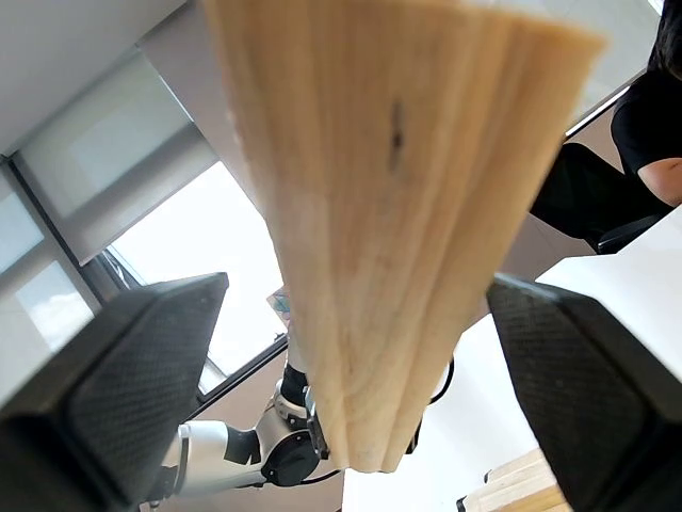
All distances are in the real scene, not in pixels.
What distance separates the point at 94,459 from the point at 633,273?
75.1 cm

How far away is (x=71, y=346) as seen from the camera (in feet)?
0.177

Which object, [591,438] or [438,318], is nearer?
[591,438]

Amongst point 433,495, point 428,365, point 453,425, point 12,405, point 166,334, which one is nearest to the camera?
point 12,405

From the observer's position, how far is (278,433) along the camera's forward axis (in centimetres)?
36.9

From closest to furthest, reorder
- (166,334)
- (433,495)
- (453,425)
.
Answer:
1. (166,334)
2. (433,495)
3. (453,425)

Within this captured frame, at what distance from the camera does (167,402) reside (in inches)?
2.67

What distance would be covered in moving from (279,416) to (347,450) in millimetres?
263

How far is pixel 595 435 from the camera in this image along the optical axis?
5.7cm

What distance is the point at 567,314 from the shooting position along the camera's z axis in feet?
0.207

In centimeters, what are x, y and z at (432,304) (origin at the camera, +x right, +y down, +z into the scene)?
(2.1, 0.8, 7.9)

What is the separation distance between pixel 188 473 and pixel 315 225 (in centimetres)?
39.5

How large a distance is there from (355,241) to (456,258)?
0.022 m

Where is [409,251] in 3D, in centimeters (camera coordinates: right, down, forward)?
(1.3, -0.4, 6.6)

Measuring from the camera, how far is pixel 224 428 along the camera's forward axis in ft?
1.265

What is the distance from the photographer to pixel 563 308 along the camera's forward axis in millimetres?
65

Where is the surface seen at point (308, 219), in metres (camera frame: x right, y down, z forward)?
(-0.007, -0.010, 0.062)

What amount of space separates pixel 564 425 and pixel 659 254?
72.1 cm

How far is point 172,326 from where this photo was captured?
68 millimetres

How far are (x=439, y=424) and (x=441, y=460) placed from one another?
8.4 cm

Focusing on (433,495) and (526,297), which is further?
(433,495)

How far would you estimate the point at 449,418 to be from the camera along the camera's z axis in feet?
1.764

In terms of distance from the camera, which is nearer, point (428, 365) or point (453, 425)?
point (428, 365)
